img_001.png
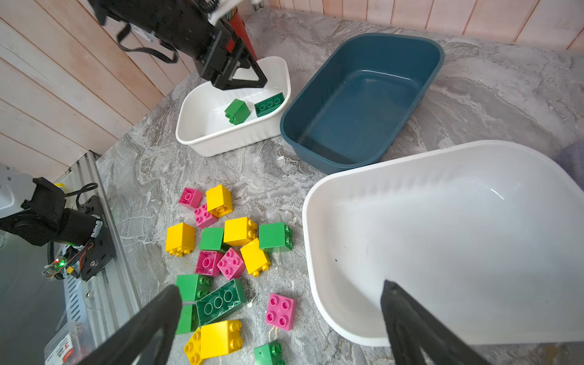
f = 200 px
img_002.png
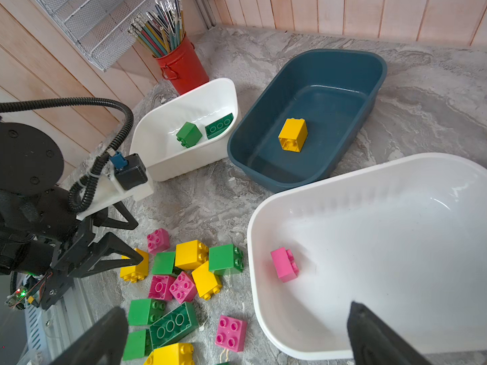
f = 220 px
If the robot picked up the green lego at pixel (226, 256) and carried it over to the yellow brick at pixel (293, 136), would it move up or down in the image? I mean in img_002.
up
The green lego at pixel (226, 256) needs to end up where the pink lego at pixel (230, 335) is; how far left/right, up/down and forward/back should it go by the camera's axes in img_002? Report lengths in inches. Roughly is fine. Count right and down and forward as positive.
0, 3, -1
